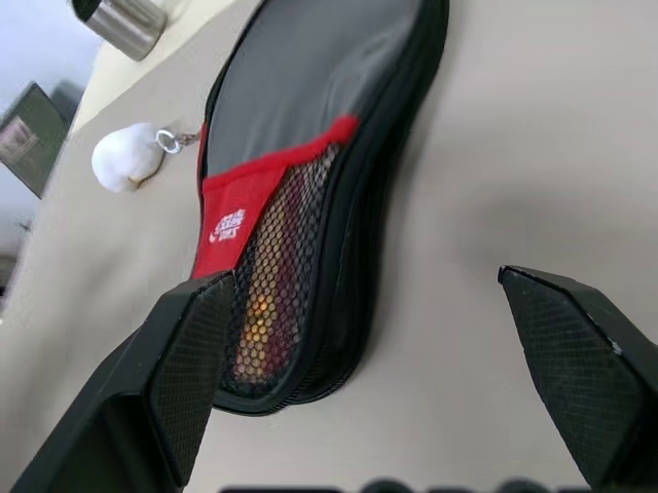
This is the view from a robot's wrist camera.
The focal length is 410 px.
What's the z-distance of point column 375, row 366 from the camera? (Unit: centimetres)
16.5
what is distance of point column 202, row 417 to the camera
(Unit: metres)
0.079
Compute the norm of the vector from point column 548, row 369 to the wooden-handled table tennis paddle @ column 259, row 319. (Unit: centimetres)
11.6
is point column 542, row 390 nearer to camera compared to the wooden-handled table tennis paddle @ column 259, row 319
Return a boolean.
true
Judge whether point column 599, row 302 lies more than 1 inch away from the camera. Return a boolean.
true
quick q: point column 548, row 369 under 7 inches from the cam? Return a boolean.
true
